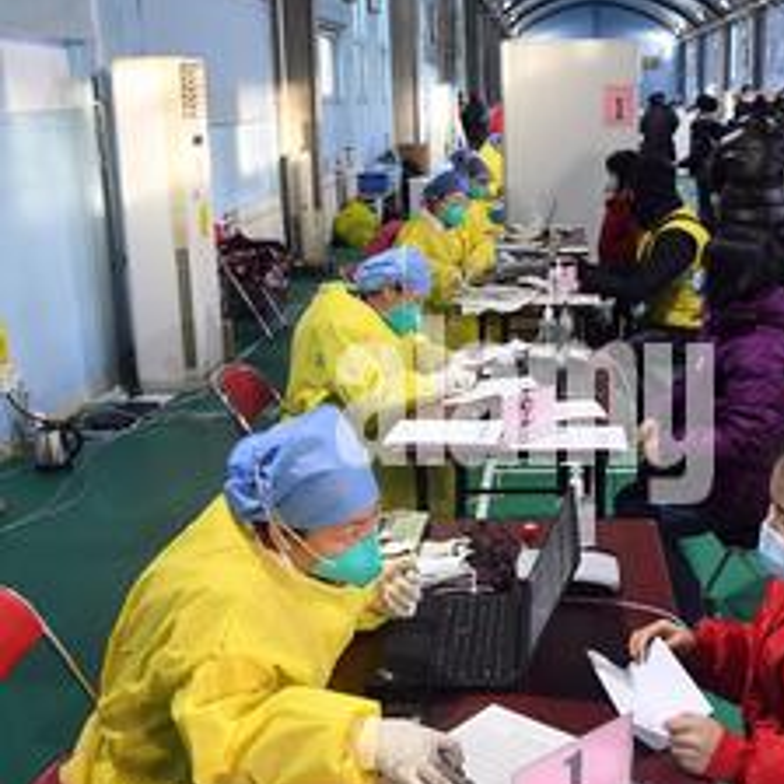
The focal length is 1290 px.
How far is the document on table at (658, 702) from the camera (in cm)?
230.1
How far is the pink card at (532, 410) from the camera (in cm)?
426.0
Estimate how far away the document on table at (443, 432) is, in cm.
413.3
